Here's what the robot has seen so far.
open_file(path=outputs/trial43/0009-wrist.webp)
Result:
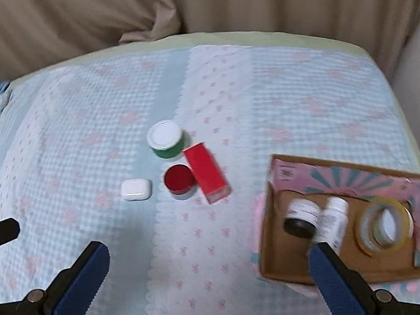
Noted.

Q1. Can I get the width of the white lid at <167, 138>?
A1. 3 inches

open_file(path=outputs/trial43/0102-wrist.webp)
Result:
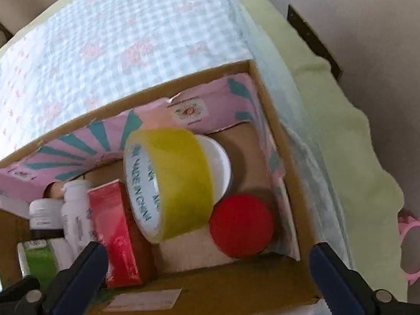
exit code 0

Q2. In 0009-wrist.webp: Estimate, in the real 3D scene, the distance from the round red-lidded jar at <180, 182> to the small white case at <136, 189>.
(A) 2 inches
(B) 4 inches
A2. B

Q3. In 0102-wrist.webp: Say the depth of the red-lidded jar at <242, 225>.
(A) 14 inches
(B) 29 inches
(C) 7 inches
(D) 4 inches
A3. C

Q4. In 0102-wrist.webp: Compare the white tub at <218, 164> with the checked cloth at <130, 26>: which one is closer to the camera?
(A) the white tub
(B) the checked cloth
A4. A

